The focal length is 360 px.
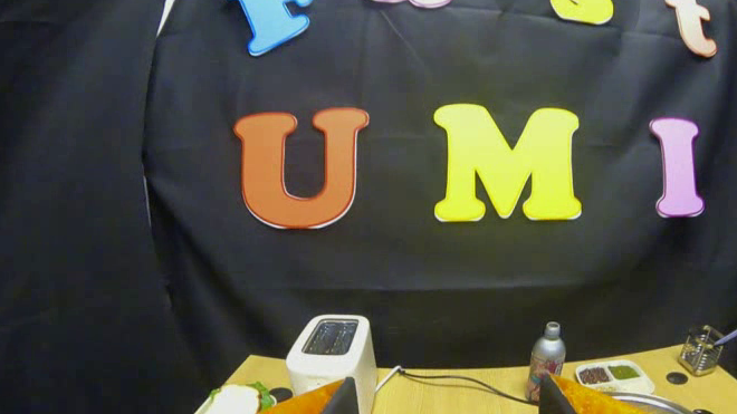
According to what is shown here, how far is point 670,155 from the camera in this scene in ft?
2.064

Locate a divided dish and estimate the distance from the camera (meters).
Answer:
(614, 374), 0.490 meters

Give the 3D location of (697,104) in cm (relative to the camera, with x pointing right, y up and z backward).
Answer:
(80.9, 33.6, -59.2)

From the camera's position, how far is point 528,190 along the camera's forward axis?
71.6 centimetres

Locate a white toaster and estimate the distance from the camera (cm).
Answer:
(332, 353), 52.3 cm

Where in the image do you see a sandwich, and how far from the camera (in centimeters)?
[233, 405], 51.1 centimeters

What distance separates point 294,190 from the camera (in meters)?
0.781

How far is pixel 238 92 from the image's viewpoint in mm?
779

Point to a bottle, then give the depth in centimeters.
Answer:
[545,358], 49.0 centimeters

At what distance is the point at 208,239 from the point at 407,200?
486mm

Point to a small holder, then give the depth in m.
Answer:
(704,349), 0.405 m

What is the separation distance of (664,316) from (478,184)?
2.162ft

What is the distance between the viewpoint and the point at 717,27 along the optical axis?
0.538 meters

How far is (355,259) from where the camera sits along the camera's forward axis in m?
0.772

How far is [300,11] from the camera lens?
2.447ft

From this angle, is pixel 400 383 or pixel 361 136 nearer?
pixel 400 383

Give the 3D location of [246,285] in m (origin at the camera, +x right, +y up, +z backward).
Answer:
(-0.301, -0.201, -0.807)

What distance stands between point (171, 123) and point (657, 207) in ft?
4.033

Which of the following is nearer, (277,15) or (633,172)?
(633,172)

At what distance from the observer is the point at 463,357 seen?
0.750m

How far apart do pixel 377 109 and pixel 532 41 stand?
398 millimetres
